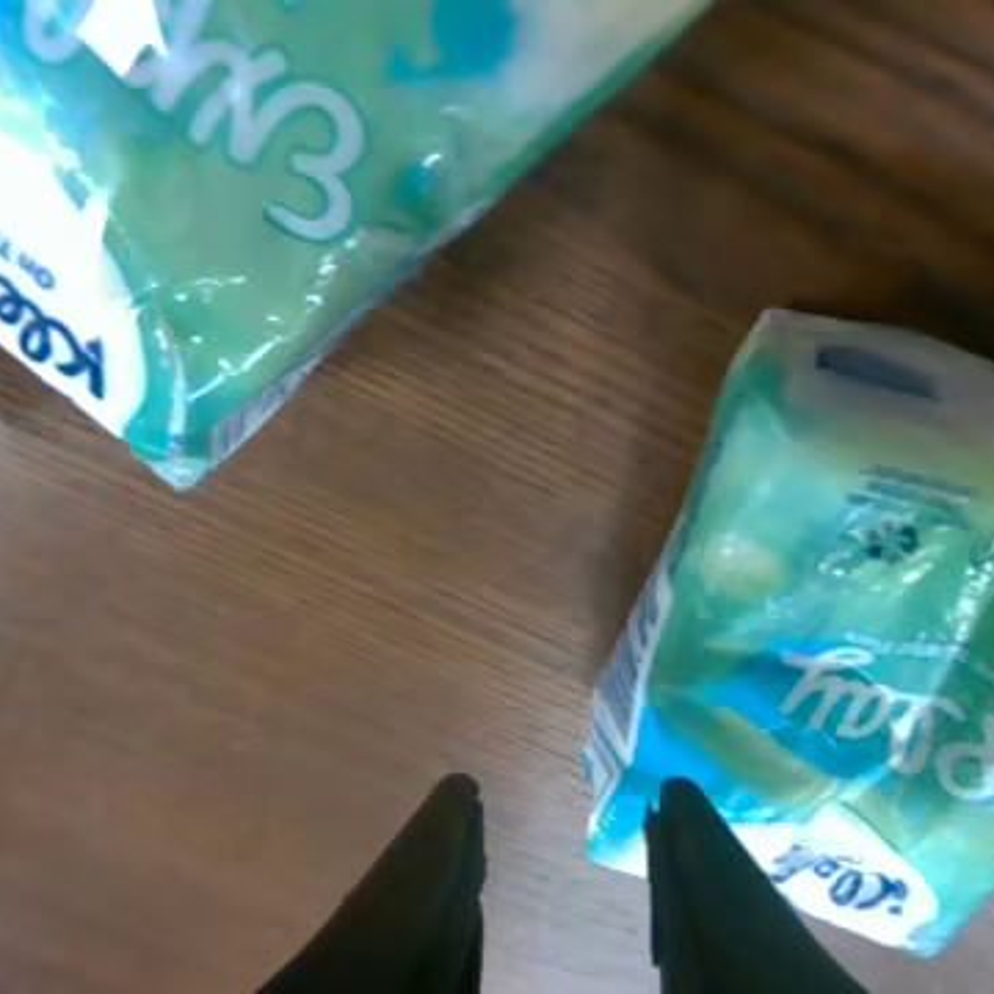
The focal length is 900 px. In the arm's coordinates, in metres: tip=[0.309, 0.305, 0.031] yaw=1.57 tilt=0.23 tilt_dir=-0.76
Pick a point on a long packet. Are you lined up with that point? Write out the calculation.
Long packet: at (973, 567)
Going straight down, the gripper lands at: (610, 579)
Gap right in the picture: about 0.037 m
Gap up in the picture: about 0.030 m
Picture right, in the arm's axes = (cos(yaw), sin(yaw)) = (cos(1.57), sin(1.57)) = (0.001, 1.000)
Picture up, in the arm's axes = (-sin(yaw), cos(yaw)) = (-1.000, 0.001)
Move = gap right * picture right + gap up * picture up = 0.037 * (0.001, 1.000) + 0.030 * (-1.000, 0.001) = (-0.030, 0.037) m
Goal = tip + move = (0.309, 0.305) + (-0.030, 0.037) = (0.279, 0.342) m
Distance to move = sqrt((-0.030)^2 + 0.037^2) = 0.048 m
Lined up (within 0.02 m)? 0.048 >= 0.02, so no
